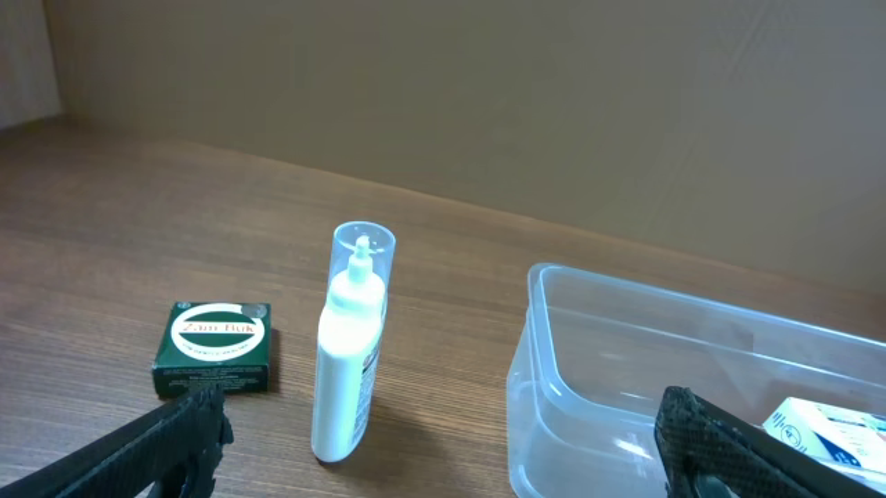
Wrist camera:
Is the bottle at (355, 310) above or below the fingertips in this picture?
above
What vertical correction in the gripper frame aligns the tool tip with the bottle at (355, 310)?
down 46 mm
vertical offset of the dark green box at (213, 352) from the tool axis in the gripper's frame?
down 105 mm
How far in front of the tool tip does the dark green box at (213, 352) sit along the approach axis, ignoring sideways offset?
149 mm
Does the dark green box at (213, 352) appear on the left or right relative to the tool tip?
left
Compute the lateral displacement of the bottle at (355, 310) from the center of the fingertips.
left 41 mm
